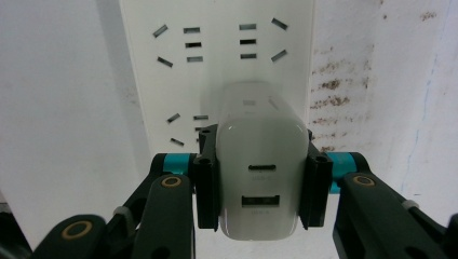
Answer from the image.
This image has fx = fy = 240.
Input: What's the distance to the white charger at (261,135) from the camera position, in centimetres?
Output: 7.3cm
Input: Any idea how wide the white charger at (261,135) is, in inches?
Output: 1.1in
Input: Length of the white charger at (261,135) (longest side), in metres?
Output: 0.069m
